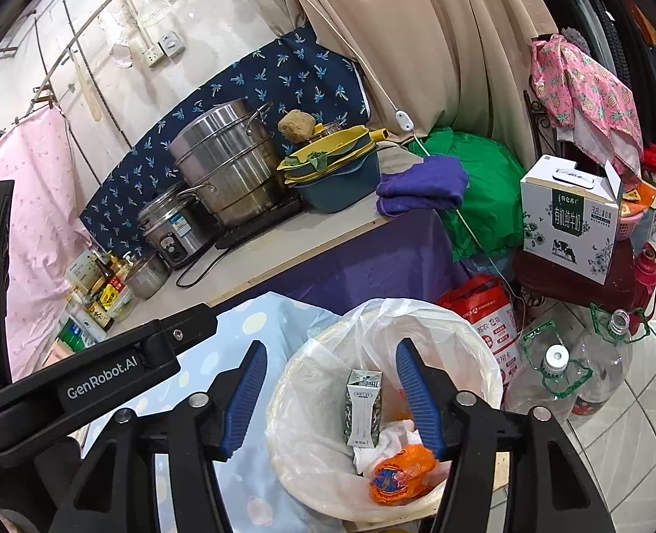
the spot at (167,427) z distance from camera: 6 cm
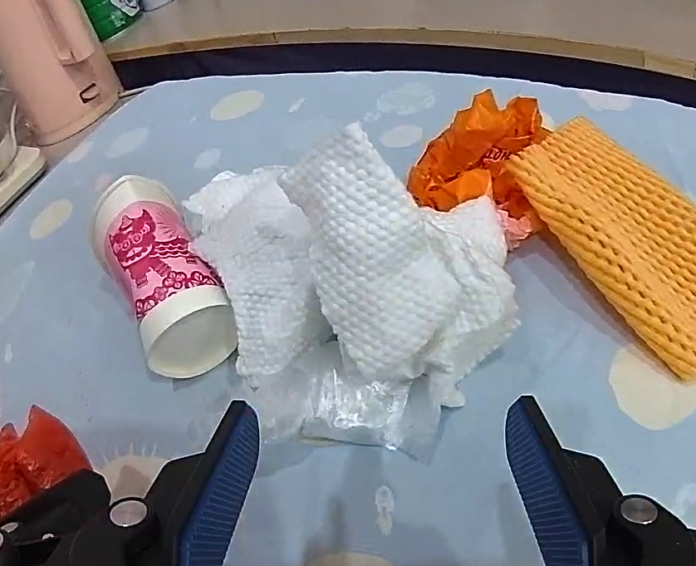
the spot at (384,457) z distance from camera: 21 cm
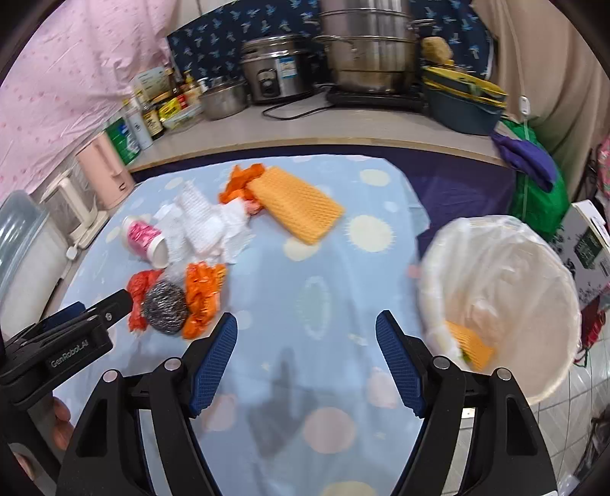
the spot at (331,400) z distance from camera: 19 cm
